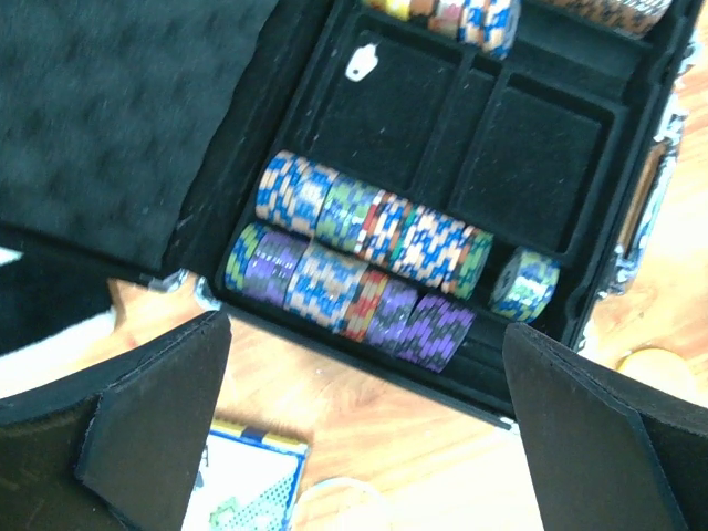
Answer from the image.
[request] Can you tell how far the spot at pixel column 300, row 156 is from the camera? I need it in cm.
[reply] 28.1 cm
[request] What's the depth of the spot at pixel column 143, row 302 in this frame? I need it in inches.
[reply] 11.8 in
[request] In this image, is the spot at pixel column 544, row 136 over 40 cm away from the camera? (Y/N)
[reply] N
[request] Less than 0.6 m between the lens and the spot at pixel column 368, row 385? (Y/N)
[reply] Y
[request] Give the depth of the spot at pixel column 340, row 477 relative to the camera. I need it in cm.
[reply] 28.7 cm
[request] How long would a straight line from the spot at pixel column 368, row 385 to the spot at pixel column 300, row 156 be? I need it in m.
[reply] 0.143 m
